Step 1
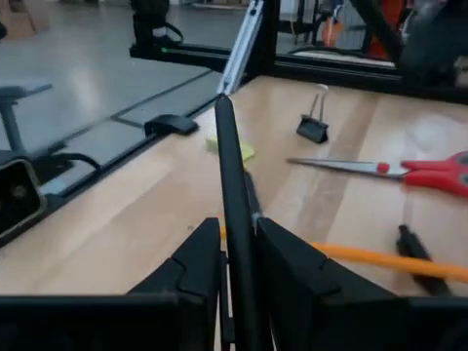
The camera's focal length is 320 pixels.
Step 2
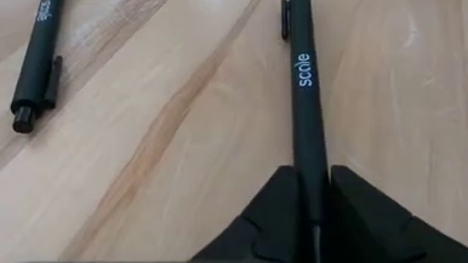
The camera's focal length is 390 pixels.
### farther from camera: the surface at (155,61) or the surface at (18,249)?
the surface at (155,61)

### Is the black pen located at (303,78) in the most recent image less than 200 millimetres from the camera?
yes

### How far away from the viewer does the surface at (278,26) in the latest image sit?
173 millimetres

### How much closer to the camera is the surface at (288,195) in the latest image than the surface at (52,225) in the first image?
132 millimetres

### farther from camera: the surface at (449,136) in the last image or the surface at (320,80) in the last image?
the surface at (320,80) in the last image

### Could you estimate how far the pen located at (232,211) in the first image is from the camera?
112 millimetres

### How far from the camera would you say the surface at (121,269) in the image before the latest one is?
186 millimetres

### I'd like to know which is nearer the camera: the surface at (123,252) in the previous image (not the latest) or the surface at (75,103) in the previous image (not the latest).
the surface at (123,252) in the previous image (not the latest)

